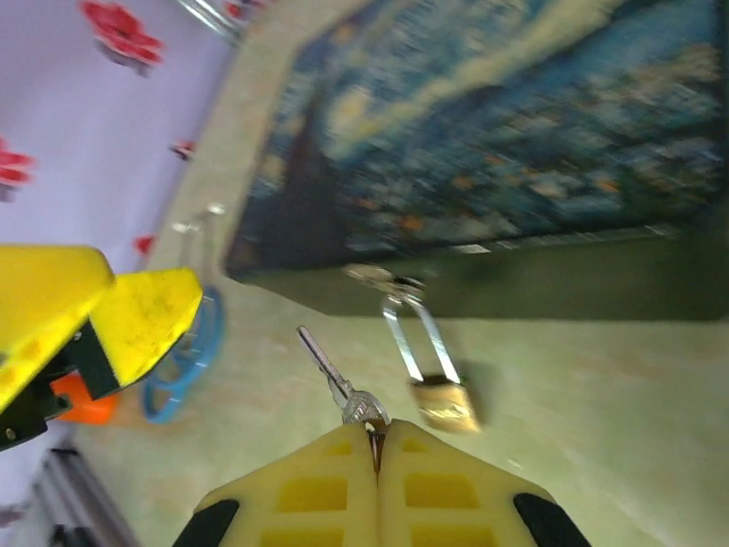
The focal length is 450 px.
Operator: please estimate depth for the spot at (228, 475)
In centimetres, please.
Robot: 33.1 centimetres.
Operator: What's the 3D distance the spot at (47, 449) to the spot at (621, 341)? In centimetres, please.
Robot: 75.5 centimetres.
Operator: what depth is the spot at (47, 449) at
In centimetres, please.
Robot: 63.0 centimetres.
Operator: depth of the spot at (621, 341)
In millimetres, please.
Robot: 185 millimetres.
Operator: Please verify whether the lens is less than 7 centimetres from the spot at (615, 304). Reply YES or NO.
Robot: NO.
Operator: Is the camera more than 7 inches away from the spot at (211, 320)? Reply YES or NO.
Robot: YES.
